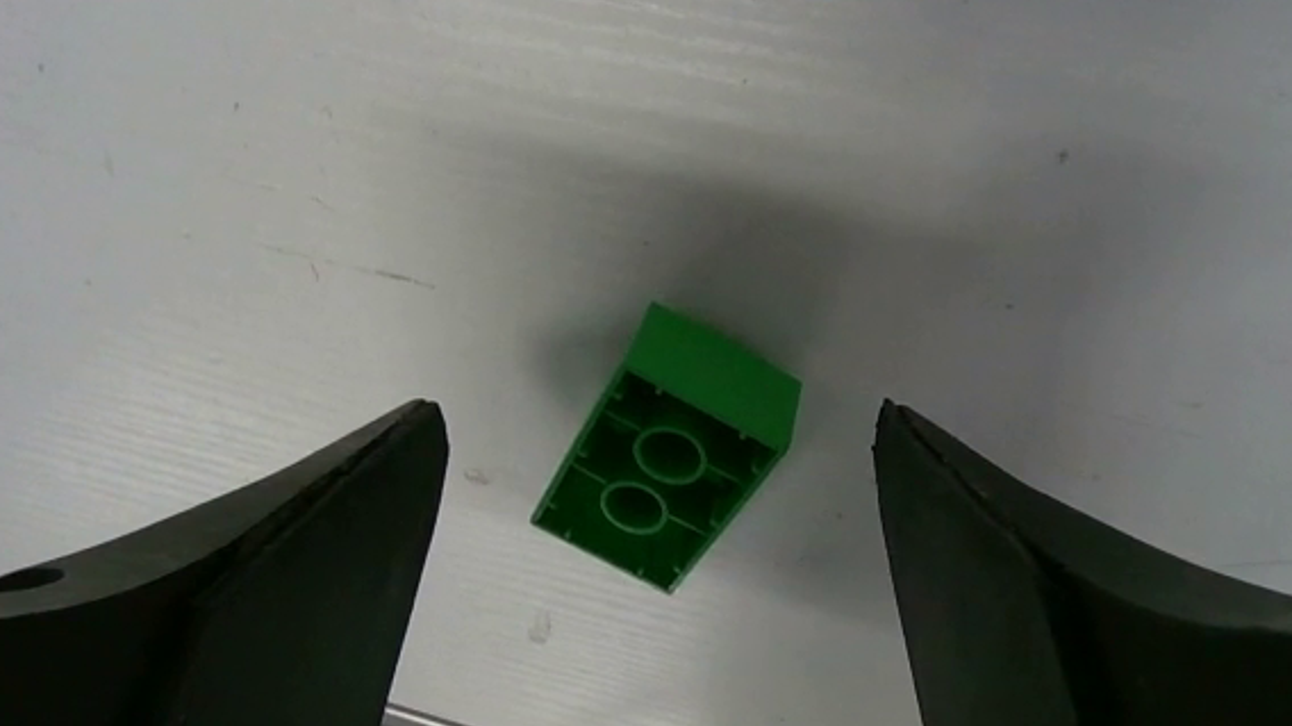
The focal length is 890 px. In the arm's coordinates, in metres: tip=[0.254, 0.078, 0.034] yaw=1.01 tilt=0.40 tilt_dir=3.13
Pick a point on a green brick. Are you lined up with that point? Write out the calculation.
Green brick: pixel (688, 431)
Where the gripper would land: (667, 405)
Offset right in the picture ≈ 0.004 m
Offset up in the picture ≈ -0.003 m
Picture right, in the arm's axes = (cos(yaw), sin(yaw)) = (cos(1.01), sin(1.01)) = (0.532, 0.847)
Picture up, in the arm's axes = (-sin(yaw), cos(yaw)) = (-0.847, 0.532)
Move = offset right × picture right + offset up × picture up = 0.004 × (0.532, 0.847) + (-0.003) × (-0.847, 0.532) = (0.005, 0.002) m
Target = tip + move = (0.254, 0.078) + (0.005, 0.002) = (0.259, 0.080) m
Distance to move = √(0.005² + 0.002²) = 0.005 m
Lined up (within 0.02 m)? 0.005 < 0.02, so yes
